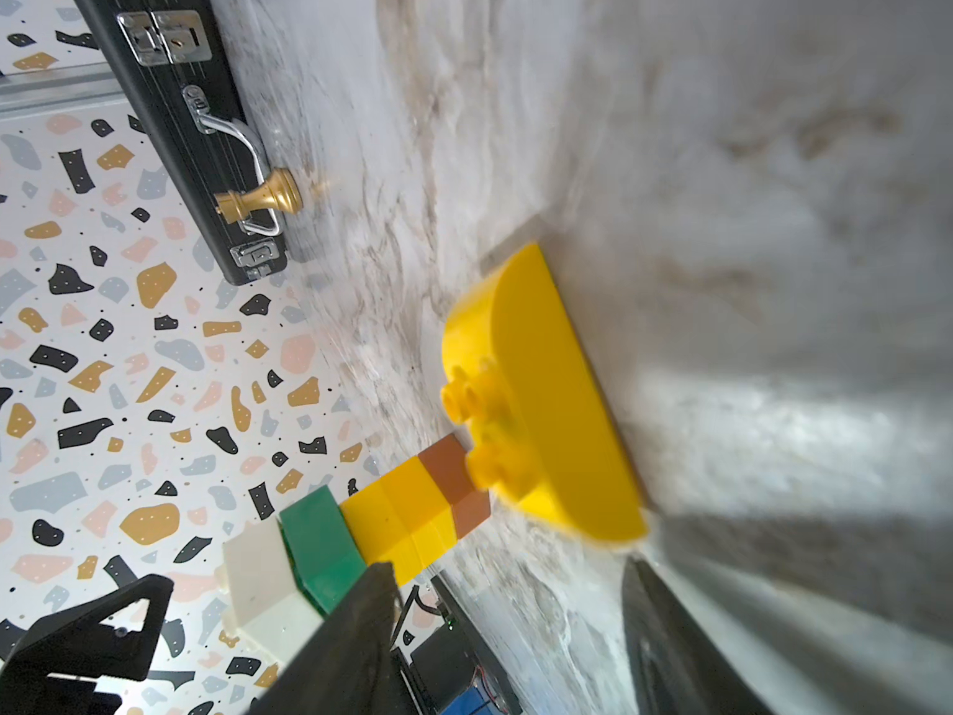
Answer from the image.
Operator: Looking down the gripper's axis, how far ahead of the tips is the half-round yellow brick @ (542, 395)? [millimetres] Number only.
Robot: 8
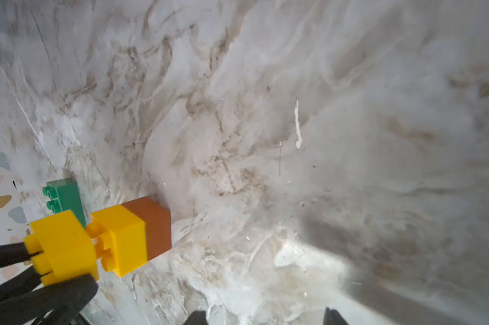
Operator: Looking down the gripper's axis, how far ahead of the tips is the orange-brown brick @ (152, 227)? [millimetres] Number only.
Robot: 70
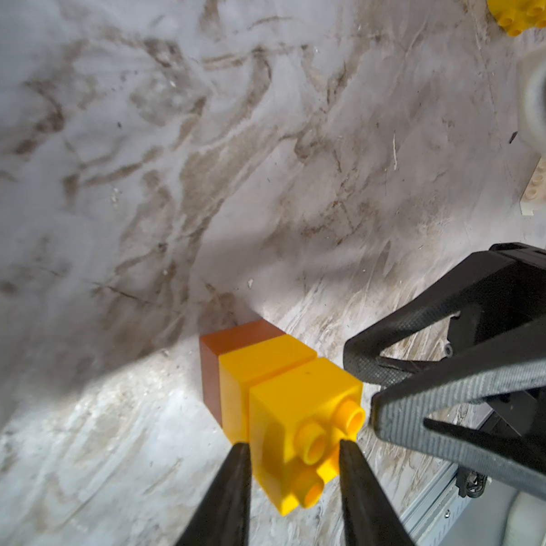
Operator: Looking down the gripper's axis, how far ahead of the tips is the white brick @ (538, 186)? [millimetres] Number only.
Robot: 244
